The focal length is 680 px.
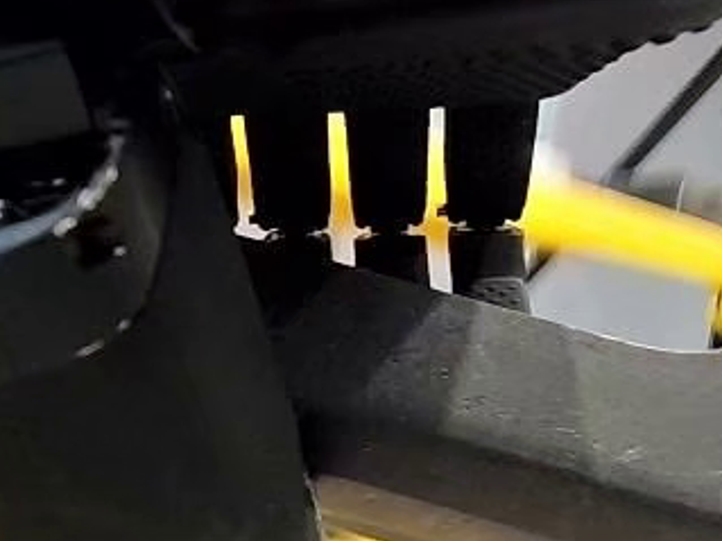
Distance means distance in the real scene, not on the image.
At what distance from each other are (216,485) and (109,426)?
14 millimetres

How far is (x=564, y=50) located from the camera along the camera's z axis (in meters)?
0.068

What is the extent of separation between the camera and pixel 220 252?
0.216ft

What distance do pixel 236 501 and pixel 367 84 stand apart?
5.1cm

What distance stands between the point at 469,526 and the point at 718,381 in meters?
0.047

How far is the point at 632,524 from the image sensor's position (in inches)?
3.43

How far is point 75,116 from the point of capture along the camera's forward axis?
2.19 inches

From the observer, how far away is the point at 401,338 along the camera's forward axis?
0.096m

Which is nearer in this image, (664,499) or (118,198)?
(118,198)

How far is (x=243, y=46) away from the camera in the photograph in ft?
0.198

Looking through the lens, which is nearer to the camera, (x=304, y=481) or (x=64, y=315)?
(x=64, y=315)

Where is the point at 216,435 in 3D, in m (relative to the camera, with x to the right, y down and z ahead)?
(-0.015, 0.017, 0.067)

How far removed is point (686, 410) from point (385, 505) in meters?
0.046

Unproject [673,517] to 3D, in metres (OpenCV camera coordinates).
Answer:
(0.039, 0.031, 0.087)

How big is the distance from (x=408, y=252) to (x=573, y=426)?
6.2 centimetres

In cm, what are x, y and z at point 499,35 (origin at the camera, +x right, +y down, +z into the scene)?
(1.2, -2.1, 6.3)

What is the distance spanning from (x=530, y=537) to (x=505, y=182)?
0.073m

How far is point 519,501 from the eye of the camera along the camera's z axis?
8.6cm

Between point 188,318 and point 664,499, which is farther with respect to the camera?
point 664,499

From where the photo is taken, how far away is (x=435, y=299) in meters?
0.105

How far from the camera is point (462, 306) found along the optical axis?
0.344 ft
